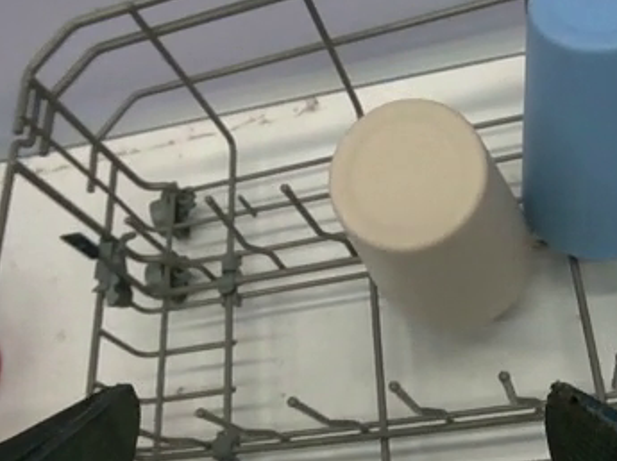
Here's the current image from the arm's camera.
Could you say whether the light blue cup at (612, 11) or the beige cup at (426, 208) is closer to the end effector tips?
The beige cup.
